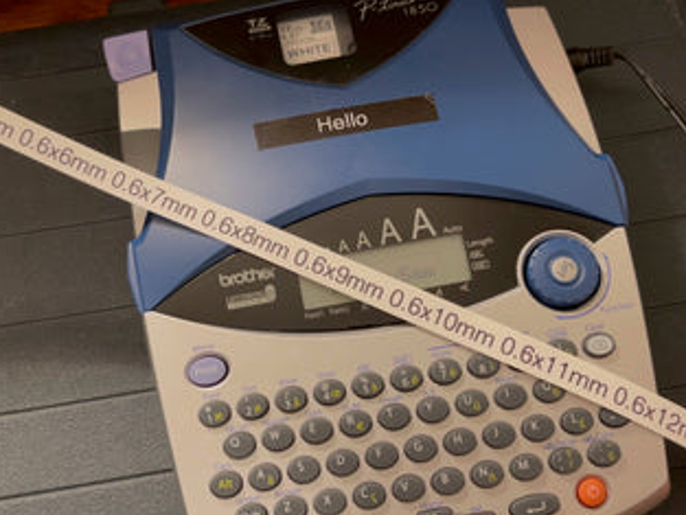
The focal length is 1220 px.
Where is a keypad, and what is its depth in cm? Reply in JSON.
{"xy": [408, 454], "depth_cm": 40.1}
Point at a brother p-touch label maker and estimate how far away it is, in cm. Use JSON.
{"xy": [413, 204], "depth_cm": 42.1}
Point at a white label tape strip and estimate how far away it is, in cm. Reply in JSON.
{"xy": [255, 233], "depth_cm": 41.7}
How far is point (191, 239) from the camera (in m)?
0.419
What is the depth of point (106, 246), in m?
0.467
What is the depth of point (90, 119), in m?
0.489
